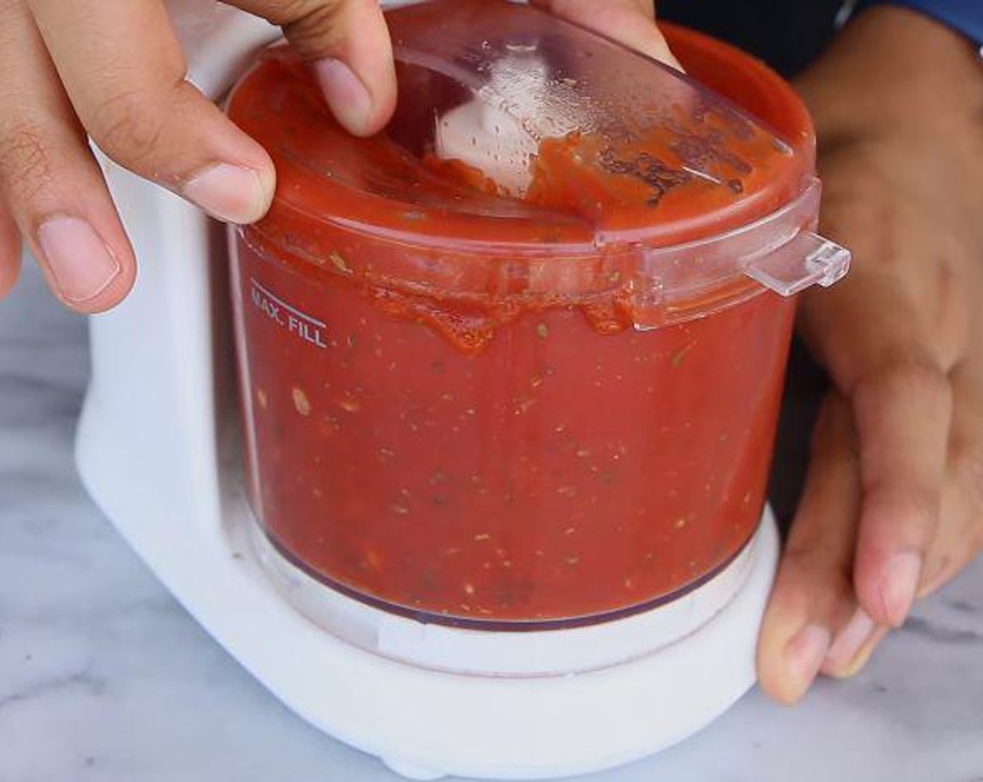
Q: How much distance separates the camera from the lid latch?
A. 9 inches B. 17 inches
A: B
